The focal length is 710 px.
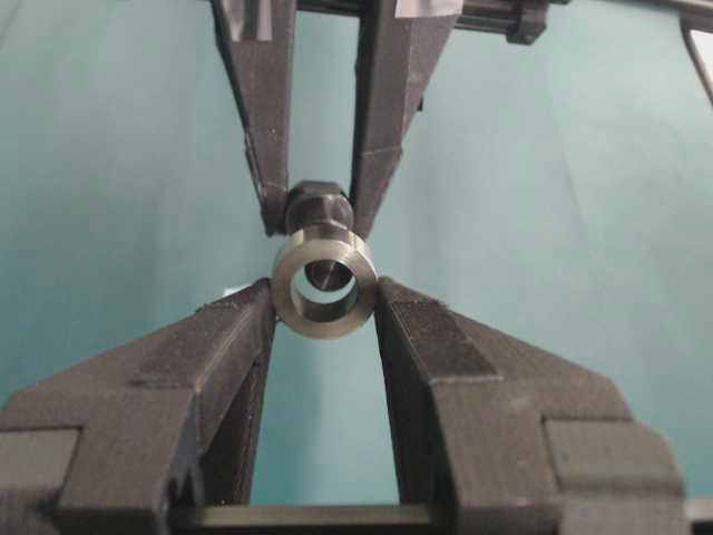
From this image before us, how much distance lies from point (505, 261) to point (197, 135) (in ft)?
0.539

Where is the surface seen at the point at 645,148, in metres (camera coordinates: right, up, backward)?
(0.180, 0.068, -0.422)

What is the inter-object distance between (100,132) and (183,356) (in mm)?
278

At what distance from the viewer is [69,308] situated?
280 mm

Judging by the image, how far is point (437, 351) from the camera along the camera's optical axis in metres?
0.097

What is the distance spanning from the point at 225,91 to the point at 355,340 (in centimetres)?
16.5

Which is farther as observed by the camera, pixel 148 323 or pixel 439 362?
pixel 148 323

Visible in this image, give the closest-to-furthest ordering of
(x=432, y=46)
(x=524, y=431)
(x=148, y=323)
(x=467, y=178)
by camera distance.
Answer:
(x=524, y=431) → (x=432, y=46) → (x=148, y=323) → (x=467, y=178)

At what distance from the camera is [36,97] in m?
0.351

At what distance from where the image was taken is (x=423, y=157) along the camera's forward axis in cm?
37.8

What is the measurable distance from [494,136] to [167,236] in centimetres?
19.5

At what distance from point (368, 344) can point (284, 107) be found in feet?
0.473

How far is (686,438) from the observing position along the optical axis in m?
0.299

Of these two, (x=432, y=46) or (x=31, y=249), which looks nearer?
(x=432, y=46)

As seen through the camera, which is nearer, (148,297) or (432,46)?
(432,46)

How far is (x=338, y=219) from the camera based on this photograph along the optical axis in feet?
0.559

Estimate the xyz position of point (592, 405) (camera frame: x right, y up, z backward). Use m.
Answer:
(0.027, -0.016, -0.078)

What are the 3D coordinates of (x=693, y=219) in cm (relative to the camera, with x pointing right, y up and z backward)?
(19.3, 2.4, -38.9)

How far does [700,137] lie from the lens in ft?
1.445

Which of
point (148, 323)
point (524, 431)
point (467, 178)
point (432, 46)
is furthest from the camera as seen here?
point (467, 178)

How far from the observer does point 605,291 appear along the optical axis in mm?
342

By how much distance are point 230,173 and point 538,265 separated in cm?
15.6

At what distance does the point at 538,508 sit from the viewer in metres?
0.064
